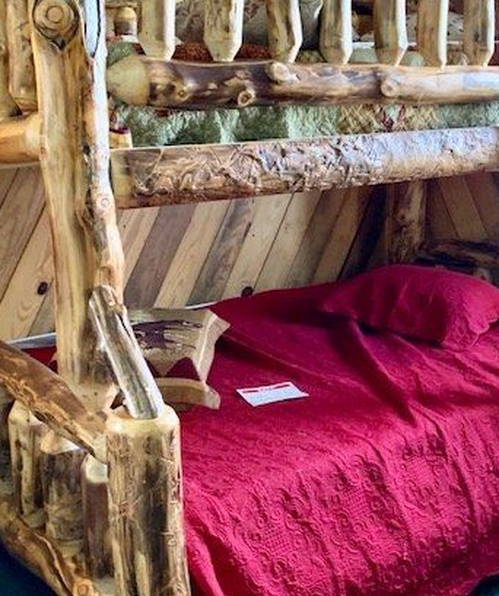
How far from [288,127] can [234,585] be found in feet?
2.93

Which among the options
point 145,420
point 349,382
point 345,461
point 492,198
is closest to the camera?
point 145,420

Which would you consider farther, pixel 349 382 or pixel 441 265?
pixel 441 265

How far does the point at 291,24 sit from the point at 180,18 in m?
0.34

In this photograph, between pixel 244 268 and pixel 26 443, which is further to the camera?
pixel 244 268

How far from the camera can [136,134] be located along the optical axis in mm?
1662

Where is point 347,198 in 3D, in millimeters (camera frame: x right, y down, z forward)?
(367, -370, 3293)

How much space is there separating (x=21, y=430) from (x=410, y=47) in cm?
140

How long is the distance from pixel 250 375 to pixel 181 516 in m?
0.85

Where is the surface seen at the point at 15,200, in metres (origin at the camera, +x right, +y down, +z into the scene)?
(-0.67, -0.28, 2.55)

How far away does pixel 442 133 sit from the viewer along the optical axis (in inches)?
80.7

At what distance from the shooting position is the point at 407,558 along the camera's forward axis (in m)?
1.83

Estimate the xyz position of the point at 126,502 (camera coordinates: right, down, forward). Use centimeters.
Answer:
(-19, 31, 139)

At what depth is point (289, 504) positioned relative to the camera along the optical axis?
1.71m

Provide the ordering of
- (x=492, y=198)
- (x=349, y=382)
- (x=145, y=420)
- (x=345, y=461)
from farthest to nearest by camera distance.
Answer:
1. (x=492, y=198)
2. (x=349, y=382)
3. (x=345, y=461)
4. (x=145, y=420)

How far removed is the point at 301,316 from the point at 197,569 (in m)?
1.34

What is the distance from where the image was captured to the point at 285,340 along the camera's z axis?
8.30 ft

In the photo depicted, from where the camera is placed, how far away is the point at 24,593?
205cm

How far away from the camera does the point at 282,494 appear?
1.70 m

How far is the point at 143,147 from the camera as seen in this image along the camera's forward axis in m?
1.62

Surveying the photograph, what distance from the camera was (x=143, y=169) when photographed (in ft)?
5.21

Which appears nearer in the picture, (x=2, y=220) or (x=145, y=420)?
(x=145, y=420)

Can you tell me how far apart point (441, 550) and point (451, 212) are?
64.2 inches
